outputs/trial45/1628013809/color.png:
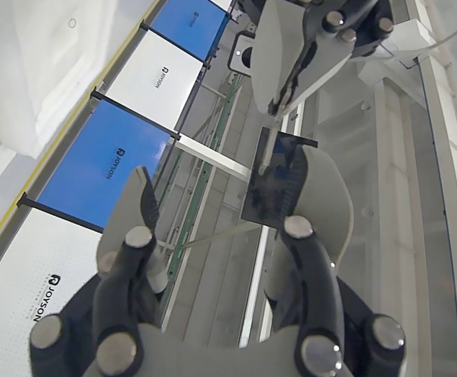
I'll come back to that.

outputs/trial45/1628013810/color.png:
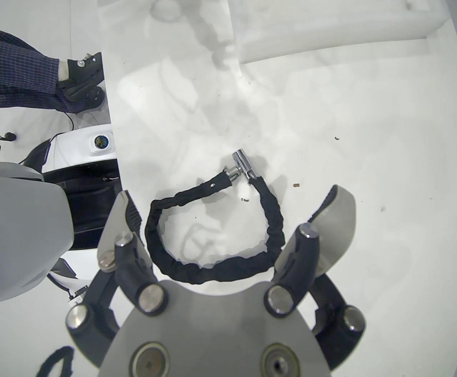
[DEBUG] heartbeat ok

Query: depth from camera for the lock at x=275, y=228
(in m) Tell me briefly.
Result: 0.25 m or so.
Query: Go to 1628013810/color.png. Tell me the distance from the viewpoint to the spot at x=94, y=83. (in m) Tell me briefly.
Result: Somewhere near 0.67 m.
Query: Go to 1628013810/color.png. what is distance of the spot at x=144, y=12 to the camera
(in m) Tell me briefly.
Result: Around 0.27 m.
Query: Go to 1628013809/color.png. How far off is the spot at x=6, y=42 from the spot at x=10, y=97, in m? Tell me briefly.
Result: About 0.07 m, straight-line.
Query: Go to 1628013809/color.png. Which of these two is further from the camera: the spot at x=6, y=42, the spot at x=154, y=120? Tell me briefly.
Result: The spot at x=154, y=120 is farther.
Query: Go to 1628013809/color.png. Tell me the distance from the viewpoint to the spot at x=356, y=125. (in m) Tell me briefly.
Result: 4.86 m or so.
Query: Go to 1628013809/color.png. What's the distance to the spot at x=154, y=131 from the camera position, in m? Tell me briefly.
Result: Estimated at 3.23 m.
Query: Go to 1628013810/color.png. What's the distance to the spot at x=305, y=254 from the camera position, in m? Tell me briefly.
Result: Looks like 0.07 m.
